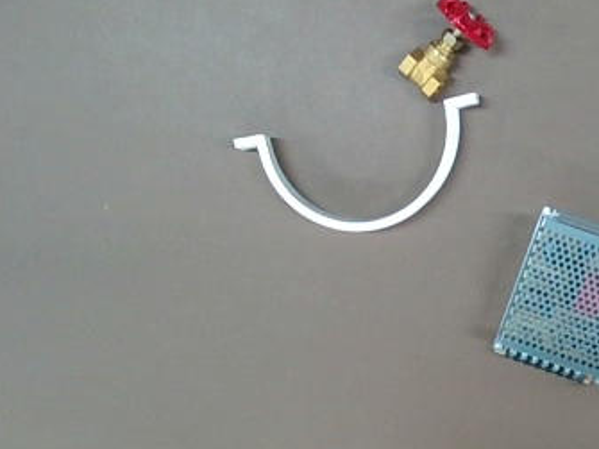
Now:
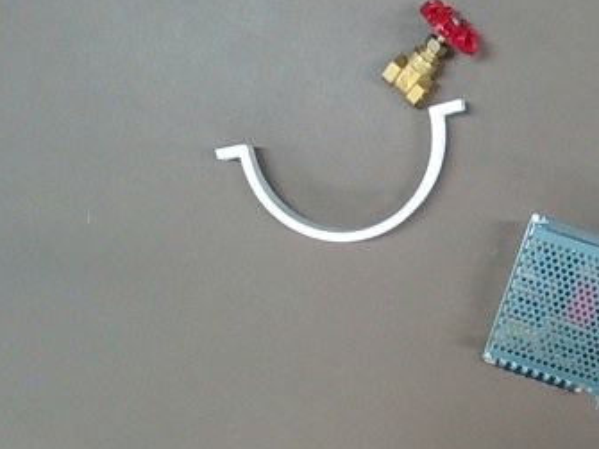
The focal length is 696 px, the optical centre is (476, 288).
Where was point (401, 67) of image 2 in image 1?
[417, 60]
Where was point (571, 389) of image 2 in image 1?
[580, 380]
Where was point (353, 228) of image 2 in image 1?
[367, 218]
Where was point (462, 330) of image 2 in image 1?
[473, 320]
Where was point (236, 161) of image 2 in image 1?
[254, 151]
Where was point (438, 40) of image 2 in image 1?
[454, 34]
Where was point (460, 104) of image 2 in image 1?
[474, 98]
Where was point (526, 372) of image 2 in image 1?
[536, 363]
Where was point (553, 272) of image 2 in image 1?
[564, 264]
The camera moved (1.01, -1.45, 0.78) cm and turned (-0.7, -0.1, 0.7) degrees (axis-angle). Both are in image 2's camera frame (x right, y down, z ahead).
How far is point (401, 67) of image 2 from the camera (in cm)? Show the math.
In image 1: (417, 60)
Lens distortion: small
With the camera's turn undone = (417, 60) rotated by (0.7, 0.1, -0.7) degrees = (415, 51)
Disparity in y = 51 - 67 = -16 px
Pixels from centre = 51 - 288 = -237 px
Depth = (focal length · move down - pixels from centre · move ahead) / disparity = (696 · (-1.45) - (-237) · 0.78) / (-16) = (-1009.2 - (-184.86)) / (-16) = -824.34 / (-16) = 51.5 cm
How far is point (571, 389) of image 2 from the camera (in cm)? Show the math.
In image 1: (580, 380)
Lens distortion: small
With the camera's turn undone = (580, 380) rotated by (0.7, 0.1, -0.7) degrees = (582, 370)
Disparity in y = 370 - 389 = -19 px
Pixels from centre = 370 - 288 = 82 px
Depth = (focal length · move down - pixels from centre · move ahead) / disparity = (696 · (-1.45) - 82 · 0.78) / (-19) = (-1009.2 - 63.96) / (-19) = -1073.16 / (-19) = 56.5 cm
